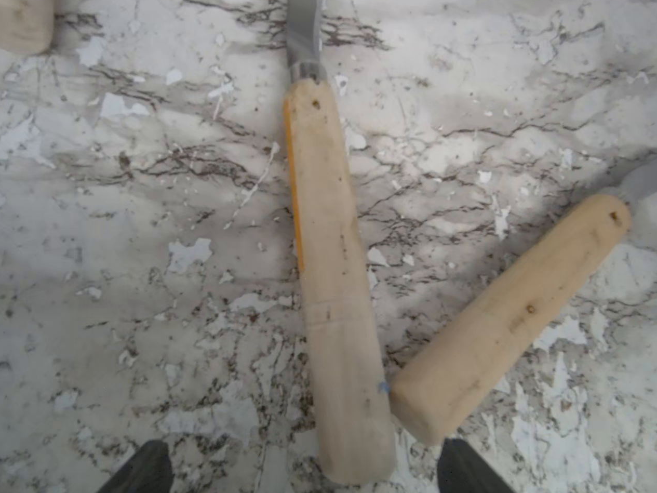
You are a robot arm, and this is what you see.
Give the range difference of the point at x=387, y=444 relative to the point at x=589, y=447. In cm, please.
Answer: -4.2 cm.
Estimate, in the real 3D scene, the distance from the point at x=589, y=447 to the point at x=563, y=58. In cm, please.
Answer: 17.6 cm.
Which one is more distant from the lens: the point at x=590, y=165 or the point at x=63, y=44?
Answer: The point at x=590, y=165.
